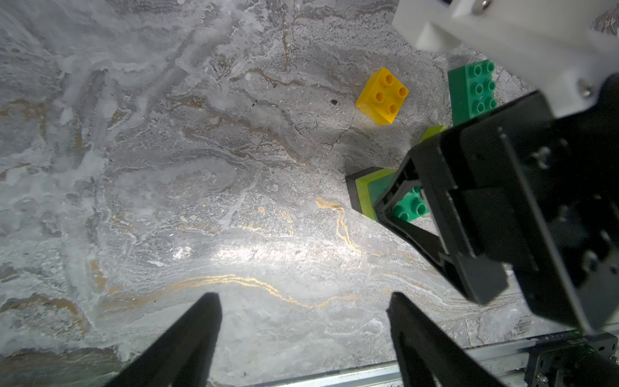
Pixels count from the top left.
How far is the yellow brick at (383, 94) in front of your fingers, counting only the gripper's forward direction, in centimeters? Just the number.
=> 13.0
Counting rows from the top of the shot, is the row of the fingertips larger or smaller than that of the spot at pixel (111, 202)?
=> larger
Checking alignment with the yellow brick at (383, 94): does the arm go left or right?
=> right
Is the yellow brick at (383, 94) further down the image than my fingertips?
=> no
